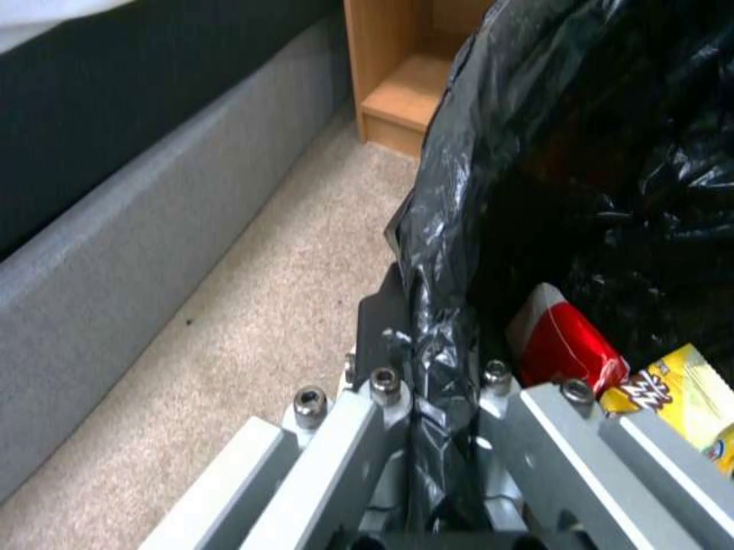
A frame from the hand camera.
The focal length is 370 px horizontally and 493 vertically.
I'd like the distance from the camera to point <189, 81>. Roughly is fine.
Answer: About 48 centimeters
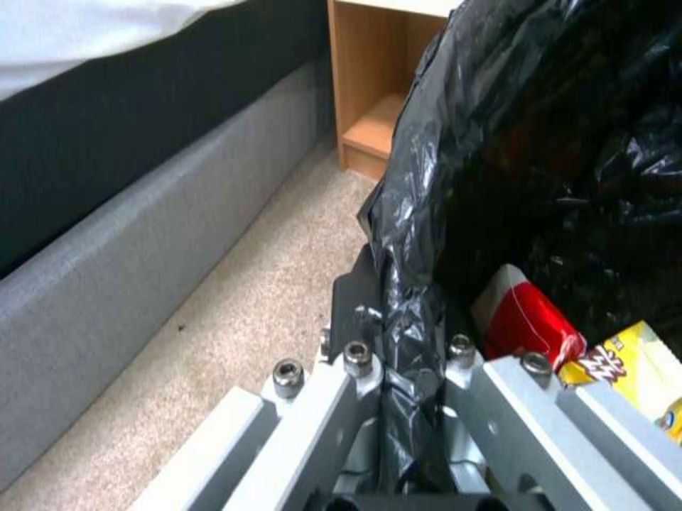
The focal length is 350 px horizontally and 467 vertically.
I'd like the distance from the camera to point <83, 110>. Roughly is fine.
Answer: About 38 centimeters
